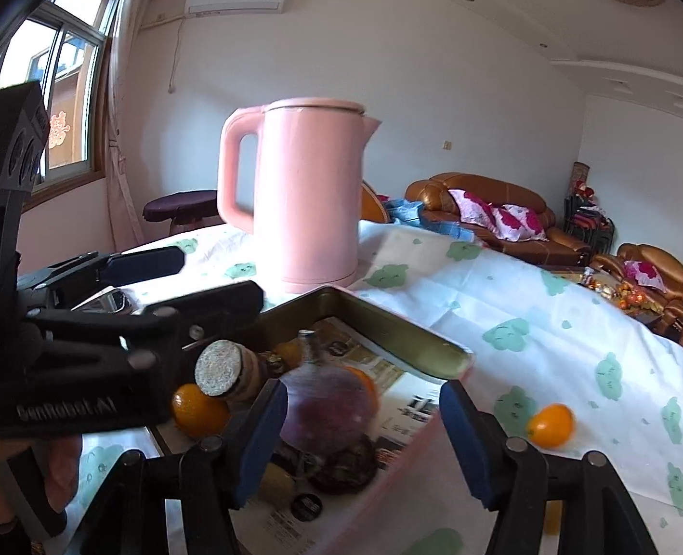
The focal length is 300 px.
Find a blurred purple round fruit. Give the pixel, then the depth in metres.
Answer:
(327,410), 0.122 metres

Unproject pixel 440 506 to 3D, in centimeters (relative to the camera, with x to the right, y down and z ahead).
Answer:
(5.7, 13.4, 12.8)

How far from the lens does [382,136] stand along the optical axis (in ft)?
7.94

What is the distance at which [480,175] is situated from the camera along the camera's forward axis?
284.7 centimetres

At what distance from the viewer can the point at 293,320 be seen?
0.841 ft

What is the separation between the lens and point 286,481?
0.12 m

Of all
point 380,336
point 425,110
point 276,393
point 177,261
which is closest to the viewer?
point 276,393

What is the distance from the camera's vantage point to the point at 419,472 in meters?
0.15

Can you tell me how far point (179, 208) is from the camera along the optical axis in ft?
5.44

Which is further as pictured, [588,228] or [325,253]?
[588,228]

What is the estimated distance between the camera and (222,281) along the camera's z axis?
0.37 metres

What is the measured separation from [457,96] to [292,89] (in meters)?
1.61

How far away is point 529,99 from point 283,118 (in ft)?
12.60

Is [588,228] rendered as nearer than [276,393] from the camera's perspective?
No

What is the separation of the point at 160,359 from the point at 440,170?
303.7 cm

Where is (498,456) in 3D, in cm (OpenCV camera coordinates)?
(4.5, 5.0, 6.4)

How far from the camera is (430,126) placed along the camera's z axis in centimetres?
249.0

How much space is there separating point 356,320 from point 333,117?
8.36 inches
